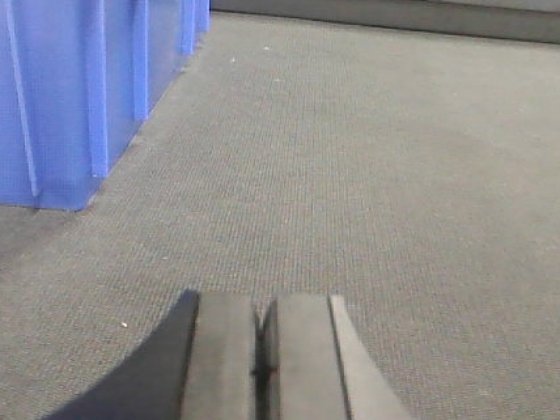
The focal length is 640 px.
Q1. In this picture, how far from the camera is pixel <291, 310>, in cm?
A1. Somewhere near 10.1 centimetres.

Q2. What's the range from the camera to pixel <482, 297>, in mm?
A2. That's 351 millimetres.

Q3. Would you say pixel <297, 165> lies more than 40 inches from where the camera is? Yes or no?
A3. No

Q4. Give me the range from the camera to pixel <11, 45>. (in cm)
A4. Maybe 34.7 centimetres.

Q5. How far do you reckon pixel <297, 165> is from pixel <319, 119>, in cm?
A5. Best guess: 10.9 centimetres.

